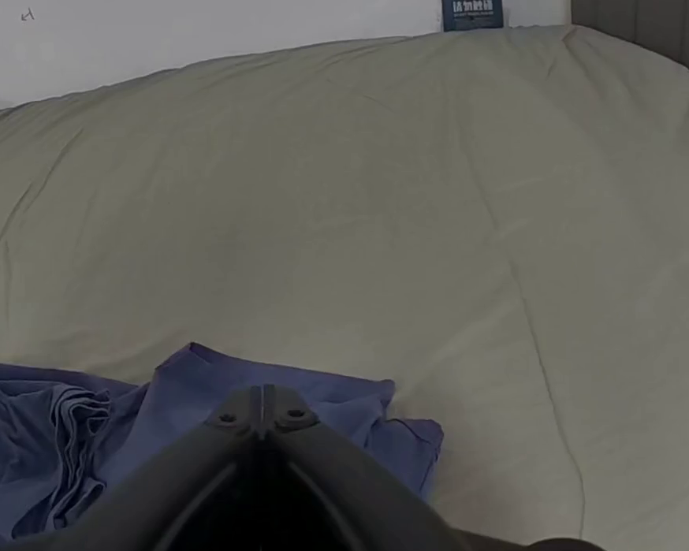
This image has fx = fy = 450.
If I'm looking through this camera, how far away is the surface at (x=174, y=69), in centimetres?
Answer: 101.0 centimetres
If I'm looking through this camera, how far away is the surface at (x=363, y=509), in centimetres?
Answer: 7.0 centimetres
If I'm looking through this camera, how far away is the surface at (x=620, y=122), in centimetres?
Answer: 53.6 centimetres
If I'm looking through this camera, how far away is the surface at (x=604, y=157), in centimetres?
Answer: 48.8 centimetres
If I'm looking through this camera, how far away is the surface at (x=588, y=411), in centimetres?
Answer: 28.4 centimetres
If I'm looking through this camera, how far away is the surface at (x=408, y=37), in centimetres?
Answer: 102.5 centimetres
